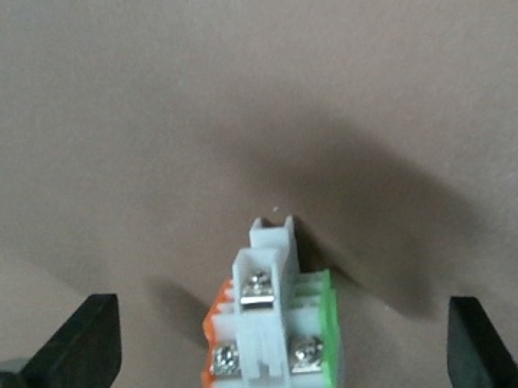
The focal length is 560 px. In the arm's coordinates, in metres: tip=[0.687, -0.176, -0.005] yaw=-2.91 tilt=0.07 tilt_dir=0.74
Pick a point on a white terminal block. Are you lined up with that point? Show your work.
White terminal block: pixel (274, 362)
Where the gripper would land: (283, 327)
Error right in the picture: about 0.002 m
Error up in the picture: about 0.010 m (as if seen from straight overhead; perspective puts the point's pixel below the landing spot)
Picture right, in the arm's axes = (cos(yaw), sin(yaw)) = (cos(-2.91), sin(-2.91)) = (-0.973, -0.230)
Picture up, in the arm's axes = (-sin(yaw), cos(yaw)) = (0.230, -0.973)
Move = error right * picture right + error up * picture up = 0.002 * (-0.973, -0.230) + 0.010 * (0.230, -0.973) = (0.000, -0.010) m
Goal = tip + move = (0.687, -0.176) + (0.000, -0.010) = (0.687, -0.186) m
Length of the move = sqrt(0.000^2 + (-0.010)^2) = 0.010 m
Lined up (within 0.02 m)? 0.010 < 0.02, so yes
